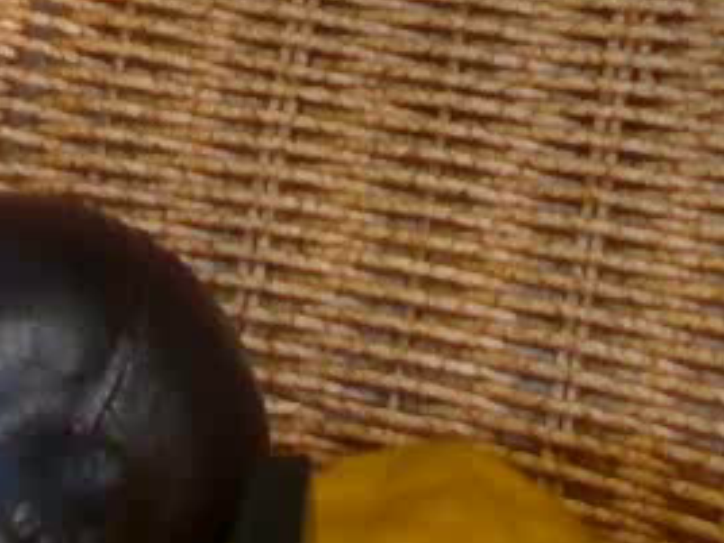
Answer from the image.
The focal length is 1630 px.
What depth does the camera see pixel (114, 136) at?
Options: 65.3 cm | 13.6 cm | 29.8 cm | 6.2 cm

29.8 cm

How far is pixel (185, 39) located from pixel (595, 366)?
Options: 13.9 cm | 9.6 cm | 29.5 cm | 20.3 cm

9.6 cm

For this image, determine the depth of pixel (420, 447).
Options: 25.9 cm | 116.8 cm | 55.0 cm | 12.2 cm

25.9 cm

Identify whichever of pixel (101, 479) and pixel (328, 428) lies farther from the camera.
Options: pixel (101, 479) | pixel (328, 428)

pixel (328, 428)

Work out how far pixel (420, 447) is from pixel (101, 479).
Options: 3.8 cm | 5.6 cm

5.6 cm

